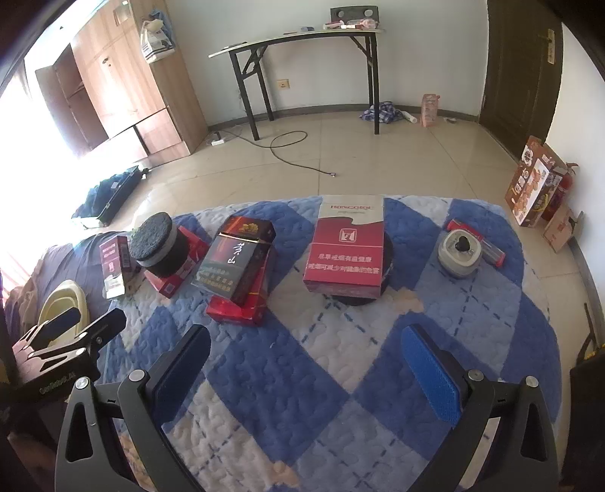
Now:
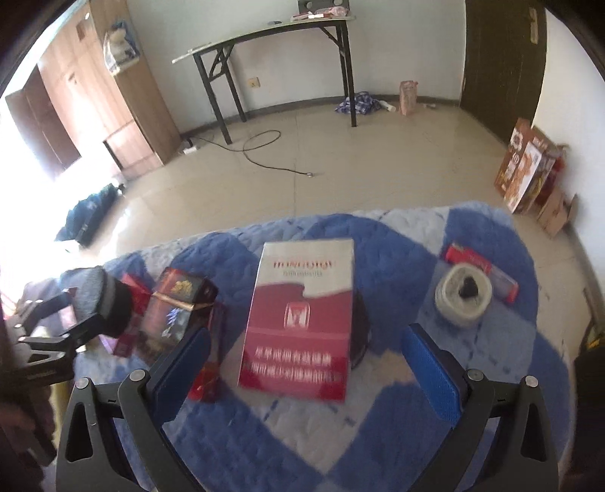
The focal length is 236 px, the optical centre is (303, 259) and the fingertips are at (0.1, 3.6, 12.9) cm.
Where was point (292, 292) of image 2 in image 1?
[345, 222]
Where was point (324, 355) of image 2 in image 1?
[367, 257]
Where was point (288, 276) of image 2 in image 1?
[341, 213]
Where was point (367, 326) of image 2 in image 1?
[391, 254]
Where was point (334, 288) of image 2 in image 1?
[373, 221]
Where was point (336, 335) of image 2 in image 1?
[374, 245]
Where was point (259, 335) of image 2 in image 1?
[322, 246]
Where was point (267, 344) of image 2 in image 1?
[327, 251]
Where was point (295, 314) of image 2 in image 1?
[346, 234]
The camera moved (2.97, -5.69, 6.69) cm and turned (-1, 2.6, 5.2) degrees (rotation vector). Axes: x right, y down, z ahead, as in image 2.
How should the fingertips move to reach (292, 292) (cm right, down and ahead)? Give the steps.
In image 1: (345, 222)
Lens distortion: small
With the camera's turn undone = (345, 222) rotated by (1, -2.6, -5.2) degrees = (330, 215)
Parallax in y = 215 - 292 = -77 px
Pixels from centre = 215 - 259 = -44 px
Depth = (focal length * move down - pixels from centre * move ahead) / parallax = (236 * (-5.69) - (-44) * 6.69) / (-77) = (-1342.84 - (-294.36)) / (-77) = -1048.48 / (-77) = 13.6 cm
Right of the camera = (x - centre x) * depth / focal length = (292 - 303) * 13.6 / 236 = -0.6 cm
Down from the camera = (y - centre y) * depth / focal length = (292 - 259) * 13.6 / 236 = 1.9 cm
From the fingertips = (right, down, depth) - fingertips = (-0.6, 1.9, 13.6) - (0.1, 3.6, 12.9) = (-0.7, -1.7, 0.7) cm
Is that point where the fingertips would close? maybe
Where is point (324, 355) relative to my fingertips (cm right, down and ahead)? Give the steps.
In image 1: (367, 257)
Lens distortion: small
With the camera's turn undone = (367, 257) rotated by (1, -2.6, -5.2) degrees = (355, 248)
Parallax in y = 248 - 355 = -107 px
Pixels from centre = 248 - 259 = -11 px
Depth = (focal length * move down - pixels from centre * move ahead) / parallax = (236 * (-5.69) - (-11) * 6.69) / (-107) = (-1342.84 - (-73.59)) / (-107) = -1269.25 / (-107) = 11.9 cm
Right of the camera ~ 1.1 cm
Down from the camera ~ 5.1 cm
From the fingertips = (right, down, depth) - fingertips = (1.1, 5.1, 11.9) - (0.1, 3.6, 12.9) = (1.0, 1.5, -1.0) cm
Is that point where the fingertips would close? maybe
